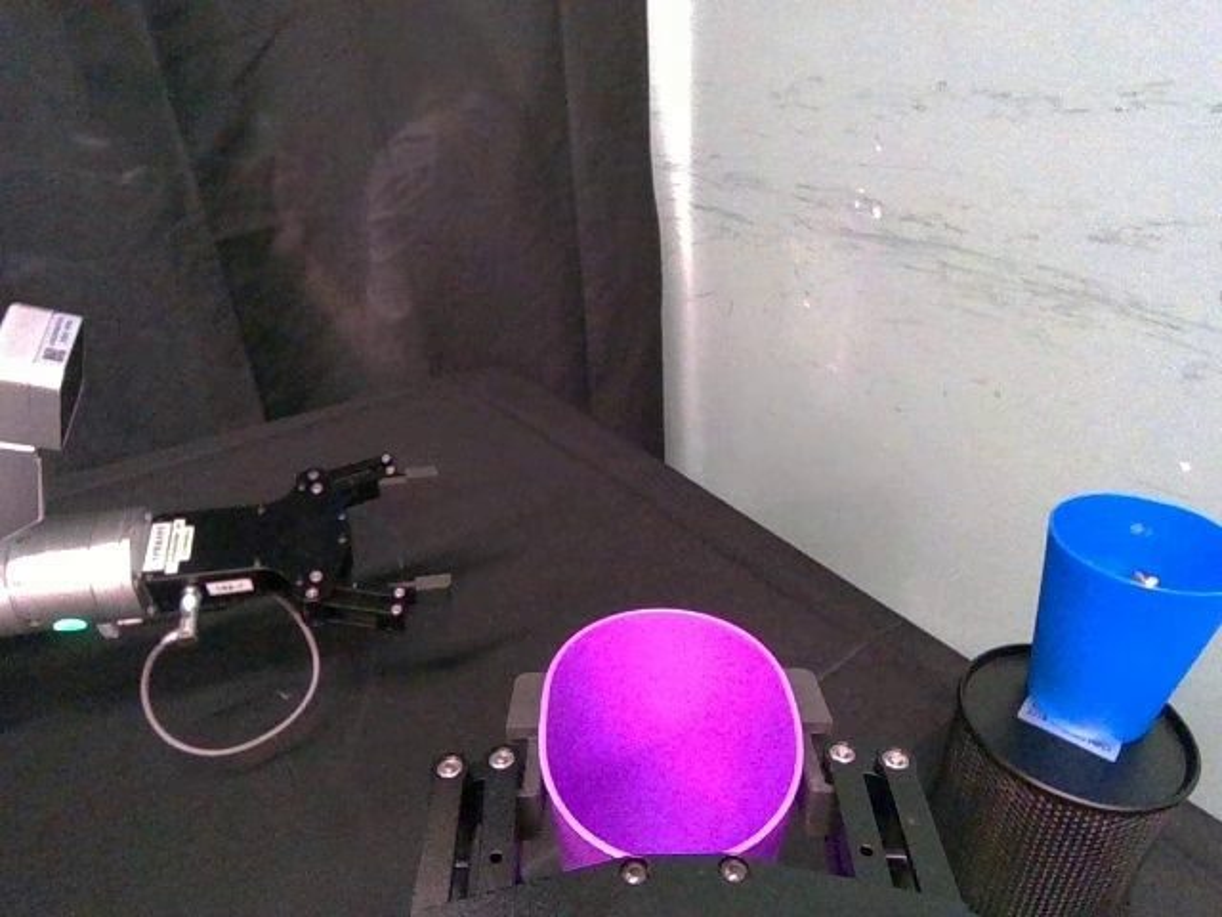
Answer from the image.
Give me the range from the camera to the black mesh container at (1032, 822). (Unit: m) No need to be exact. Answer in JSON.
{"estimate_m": 0.28}
